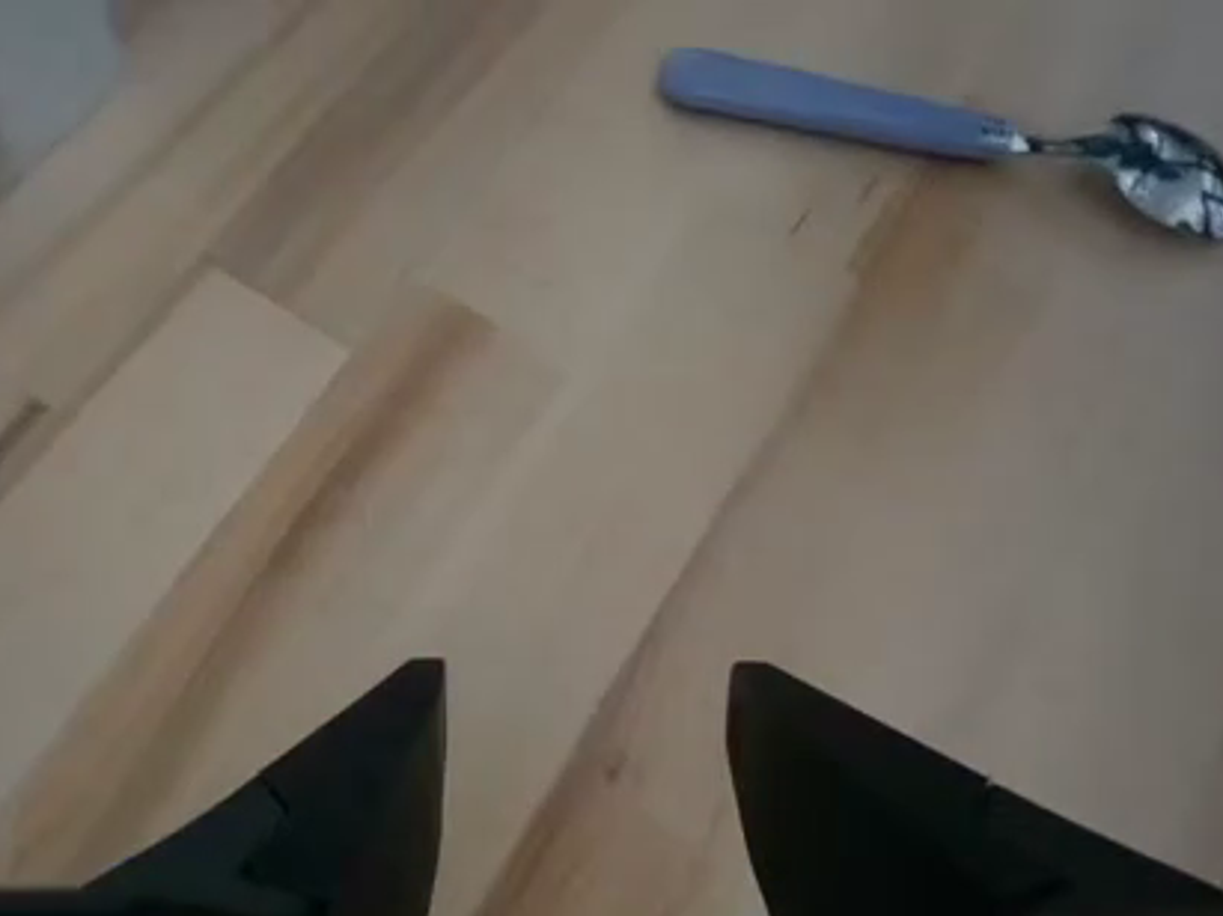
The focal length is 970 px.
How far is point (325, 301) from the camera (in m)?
0.232
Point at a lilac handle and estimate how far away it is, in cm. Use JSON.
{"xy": [721, 84], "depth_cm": 25.4}
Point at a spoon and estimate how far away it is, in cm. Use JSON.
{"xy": [1176, 179], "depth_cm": 25.5}
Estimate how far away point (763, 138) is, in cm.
25.7
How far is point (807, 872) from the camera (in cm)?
8.4
